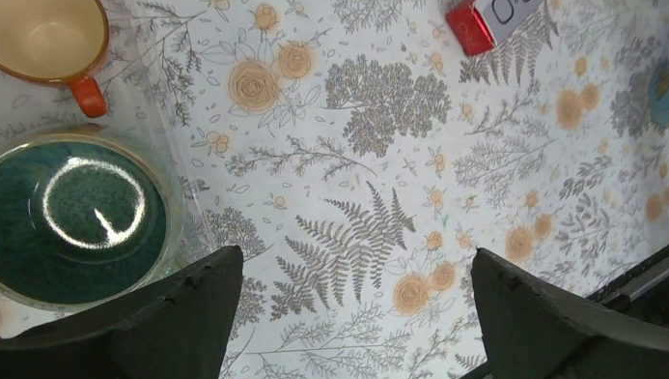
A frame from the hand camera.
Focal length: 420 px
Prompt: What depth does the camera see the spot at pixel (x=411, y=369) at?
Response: ~40.3 cm

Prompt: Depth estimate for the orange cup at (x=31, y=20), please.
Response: ~23.6 cm

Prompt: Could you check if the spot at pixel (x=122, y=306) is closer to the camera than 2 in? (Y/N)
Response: N

